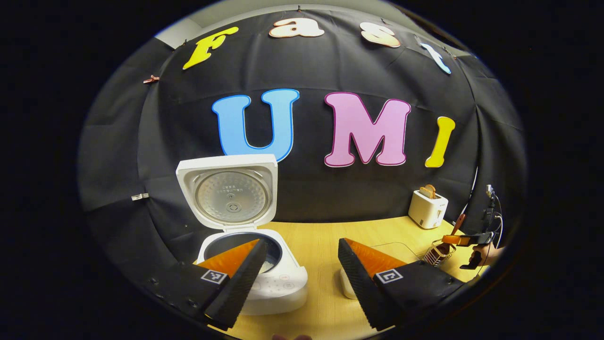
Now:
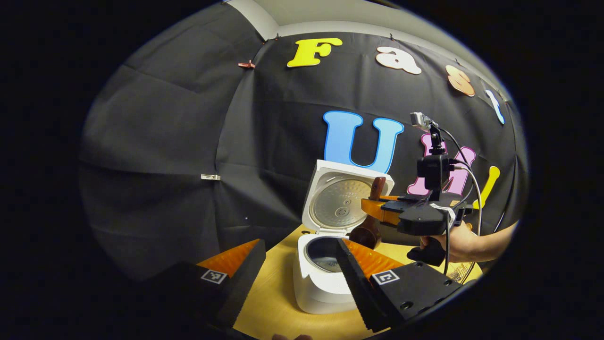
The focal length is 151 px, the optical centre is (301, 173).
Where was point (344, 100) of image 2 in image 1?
[230, 84]
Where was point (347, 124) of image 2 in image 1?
[235, 108]
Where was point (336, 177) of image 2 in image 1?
[200, 175]
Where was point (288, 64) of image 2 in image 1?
[183, 67]
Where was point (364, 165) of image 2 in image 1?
[262, 146]
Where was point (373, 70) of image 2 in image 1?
[264, 45]
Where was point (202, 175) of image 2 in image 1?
[132, 197]
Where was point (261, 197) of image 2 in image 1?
hidden
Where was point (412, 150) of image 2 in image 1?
[317, 115]
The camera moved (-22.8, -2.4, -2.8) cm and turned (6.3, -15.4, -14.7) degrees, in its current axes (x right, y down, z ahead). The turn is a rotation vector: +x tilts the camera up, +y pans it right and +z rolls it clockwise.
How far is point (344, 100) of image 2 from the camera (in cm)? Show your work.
Match in image 1: (230, 84)
Lens distortion: too large to triangulate
Estimated depth ~ 56.3 cm
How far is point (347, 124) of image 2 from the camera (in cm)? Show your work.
Match in image 1: (235, 108)
Lens distortion: too large to triangulate
Estimated depth ~ 57.3 cm
